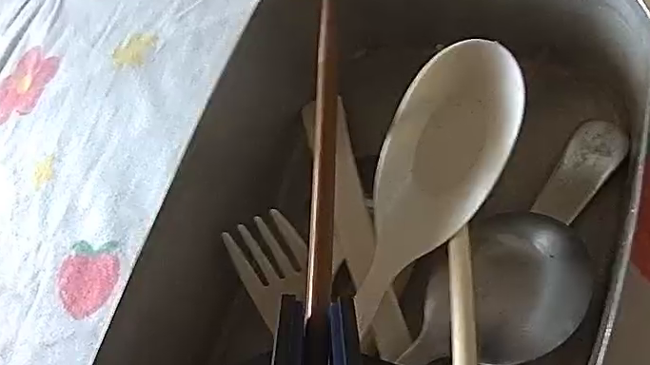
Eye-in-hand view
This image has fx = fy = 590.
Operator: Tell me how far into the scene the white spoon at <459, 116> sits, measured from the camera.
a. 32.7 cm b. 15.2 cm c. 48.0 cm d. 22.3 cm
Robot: b.
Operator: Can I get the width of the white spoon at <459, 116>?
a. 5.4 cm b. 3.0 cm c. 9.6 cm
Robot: b.
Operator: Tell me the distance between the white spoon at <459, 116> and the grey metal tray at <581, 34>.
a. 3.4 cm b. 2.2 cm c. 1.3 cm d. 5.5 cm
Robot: d.
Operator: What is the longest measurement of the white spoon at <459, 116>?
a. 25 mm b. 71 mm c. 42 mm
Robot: b.
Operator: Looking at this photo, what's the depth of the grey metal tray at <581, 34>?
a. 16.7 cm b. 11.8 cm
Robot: a.
